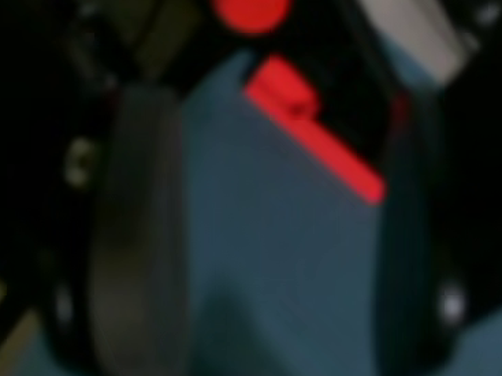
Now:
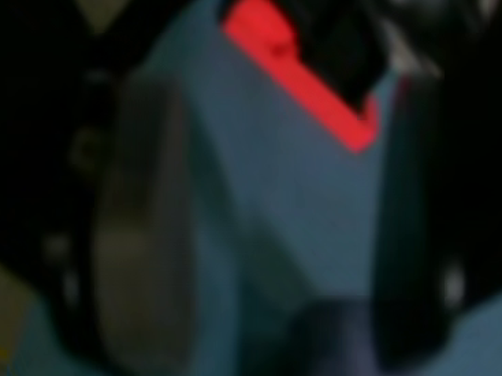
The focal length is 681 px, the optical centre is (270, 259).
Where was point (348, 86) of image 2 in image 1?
[366, 143]
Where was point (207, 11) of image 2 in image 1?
[229, 78]
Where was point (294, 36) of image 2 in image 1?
[314, 96]
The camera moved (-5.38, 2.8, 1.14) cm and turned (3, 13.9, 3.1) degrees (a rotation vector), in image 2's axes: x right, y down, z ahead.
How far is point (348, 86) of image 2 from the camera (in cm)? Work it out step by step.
Same point in image 1: (366, 143)
Lens distortion: small
Without the rotation = (366, 143) rotated by (-3, -13.9, -3.1) degrees = (194, 179)
Disparity in x = 194 - 348 = -154 px
Pixels from centre = 194 - 270 = -76 px
Depth = (focal length × move right - pixels from centre × move ahead) / disparity = (681 × (-5.38) - (-76) × 1.14) / (-154) = (-3663.78 - (-86.64)) / (-154) = -3577.14 / (-154) = 23.2 cm
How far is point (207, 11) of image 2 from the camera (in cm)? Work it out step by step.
Same point in image 1: (229, 78)
Lens distortion: too large to triangulate
Depth ≈ 21.0 cm
